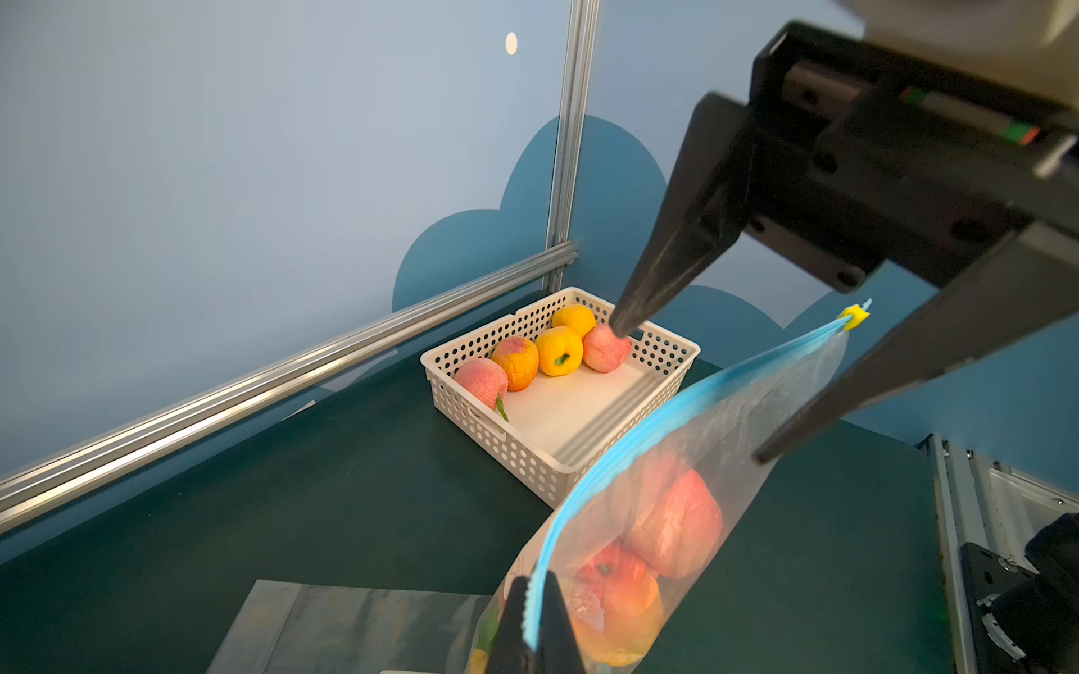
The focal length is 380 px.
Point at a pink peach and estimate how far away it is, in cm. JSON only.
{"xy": [485, 380], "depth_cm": 48.2}
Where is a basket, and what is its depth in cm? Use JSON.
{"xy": [571, 415], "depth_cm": 52.5}
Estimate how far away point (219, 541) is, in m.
0.354
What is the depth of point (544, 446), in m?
0.478
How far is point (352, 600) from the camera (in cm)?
32.9
